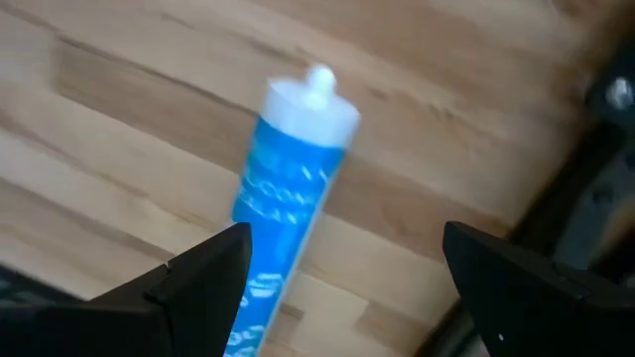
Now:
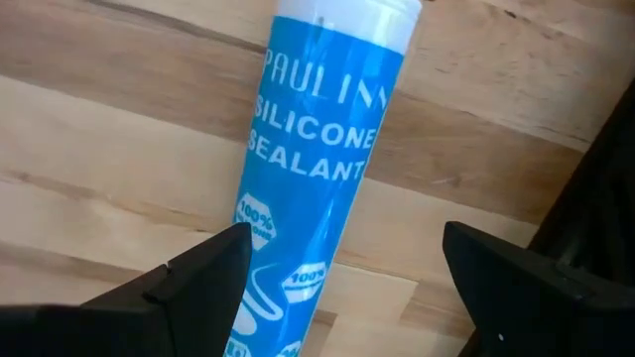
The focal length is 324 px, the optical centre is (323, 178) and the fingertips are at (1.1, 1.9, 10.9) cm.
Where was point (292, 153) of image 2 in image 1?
[256, 199]
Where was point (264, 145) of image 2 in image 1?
[244, 193]
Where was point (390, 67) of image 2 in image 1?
[331, 158]
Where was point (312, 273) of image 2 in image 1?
[269, 280]
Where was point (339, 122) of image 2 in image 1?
[289, 189]
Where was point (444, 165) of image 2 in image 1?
[391, 215]
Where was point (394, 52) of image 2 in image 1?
[333, 148]
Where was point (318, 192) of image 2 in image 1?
[276, 229]
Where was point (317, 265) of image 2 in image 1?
[274, 275]
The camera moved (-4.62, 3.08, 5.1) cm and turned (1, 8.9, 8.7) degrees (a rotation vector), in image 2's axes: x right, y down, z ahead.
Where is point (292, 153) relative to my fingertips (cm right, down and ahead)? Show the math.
Same point in image 1: (256, 199)
Lens distortion: small
Corrected for the turn = (256, 199) rotated by (-1, -8.9, -8.7) degrees = (206, 220)
Disparity in x = 206 - 292 = -86 px
Pixels from centre = 206 - 323 = -117 px
Depth = (focal length * move right - pixels from centre * move ahead) / disparity = (324 * (-4.62) - (-117) * 5.1) / (-86) = (-1496.88 - (-596.7)) / (-86) = -900.18 / (-86) = 10.5 cm
Right of the camera = (x - centre x) * depth / focal length = (292 - 323) * 10.5 / 324 = -1.0 cm
Down from the camera = (y - centre y) * depth / focal length = (153 - 178) * 10.5 / 324 = -0.8 cm
Offset = (right, down, depth) - fingertips = (-1.0, -0.8, 10.5) - (1.1, 1.9, 10.9) = (-2.1, -2.7, -0.4) cm
Between the fingers? no
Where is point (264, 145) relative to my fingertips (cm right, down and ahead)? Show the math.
Same point in image 1: (244, 193)
Lens distortion: small
Corrected for the turn = (244, 193) rotated by (-1, -8.9, -8.7) degrees = (192, 216)
Disparity in x = 192 - 264 = -72 px
Pixels from centre = 192 - 323 = -131 px
Depth = (focal length * move right - pixels from centre * move ahead) / disparity = (324 * (-4.62) - (-131) * 5.1) / (-72) = (-1496.88 - (-668.1)) / (-72) = -828.78 / (-72) = 11.5 cm
Right of the camera = (x - centre x) * depth / focal length = (264 - 323) * 11.5 / 324 = -2.1 cm
Down from the camera = (y - centre y) * depth / focal length = (145 - 178) * 11.5 / 324 = -1.2 cm
Offset = (right, down, depth) - fingertips = (-2.1, -1.2, 11.5) - (1.1, 1.9, 10.9) = (-3.2, -3.1, 0.6) cm
Between the fingers? no
